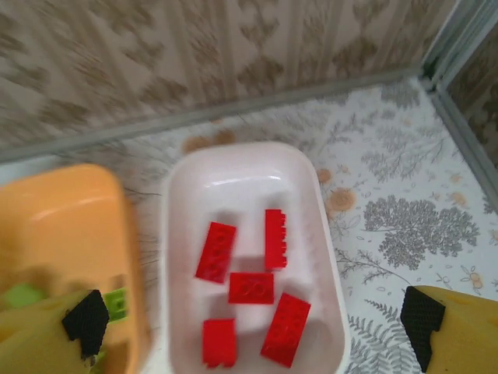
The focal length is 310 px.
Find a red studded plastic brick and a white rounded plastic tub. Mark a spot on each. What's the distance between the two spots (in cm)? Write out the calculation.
Red studded plastic brick: pixel (288, 325), depth: about 30.1 cm
White rounded plastic tub: pixel (227, 185), depth: about 38.3 cm
Offset across the image: about 15.5 cm
Depth offset = 38.3 - 30.1 = 8.2 cm
Straight-line distance = sqrt(offset across the image^2 + depth offset^2) = sqrt(15.5^2 + 8.2^2) = 17.5 cm
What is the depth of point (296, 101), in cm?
44.3
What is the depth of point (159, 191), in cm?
39.4
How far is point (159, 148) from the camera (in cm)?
42.3
